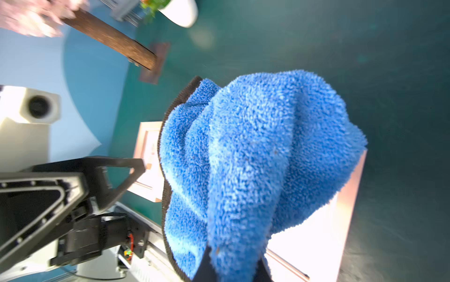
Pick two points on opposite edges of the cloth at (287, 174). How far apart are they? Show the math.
Real span ≈ 9.2 cm
Endpoints: (168, 184), (353, 169)
Apparent span = √((353 − 168)² + (184 − 169)²) = 186 px
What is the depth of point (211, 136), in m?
0.081
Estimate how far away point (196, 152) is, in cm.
8.7
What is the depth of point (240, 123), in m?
0.073
